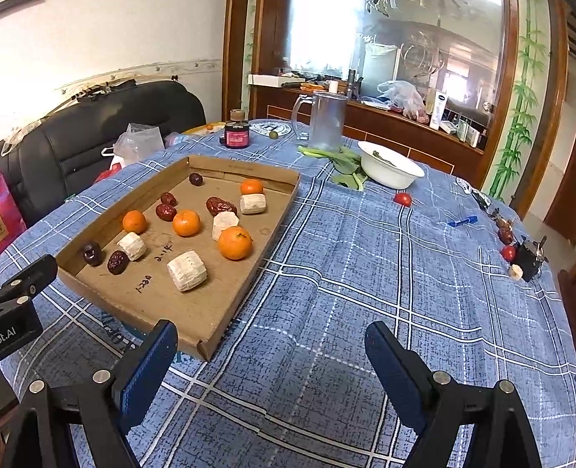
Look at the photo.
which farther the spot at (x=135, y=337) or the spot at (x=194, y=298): the spot at (x=194, y=298)
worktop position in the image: (x=358, y=280)
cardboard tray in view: yes
